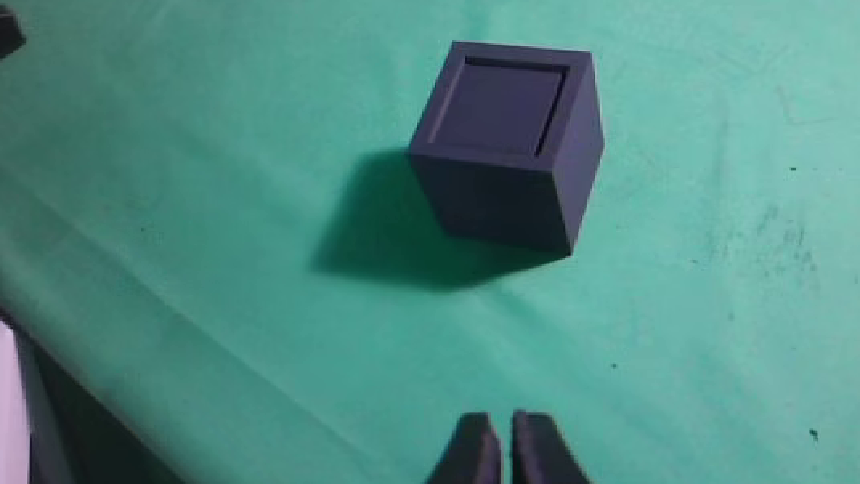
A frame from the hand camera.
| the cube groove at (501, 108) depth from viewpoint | 16.1 inches |
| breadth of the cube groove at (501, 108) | 2.2 inches |
